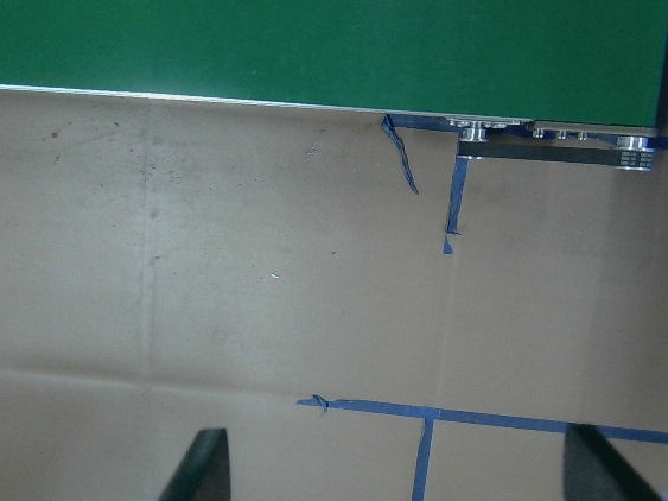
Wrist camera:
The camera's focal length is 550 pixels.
Q: I want to know how far the point at (574, 204) is from the camera. Measure in m.
A: 0.427 meters.
Q: How far is the point at (628, 324) to the point at (579, 347) in m?
A: 0.042 meters.
Q: Depth-wise, which is further back, the point at (294, 101) or the point at (628, 324)?
A: The point at (628, 324).
Q: depth from camera for the point at (328, 494)
Measure in m.
A: 0.490 meters.
Q: If I'm looking through this camera, how far away is the point at (123, 400) in m?
A: 0.492 meters.
Q: How far into the scene is the point at (490, 274), counting from the camera in m?
A: 0.443 meters.
Q: Depth of the point at (579, 347) from the viewer in m?
A: 0.447 meters.
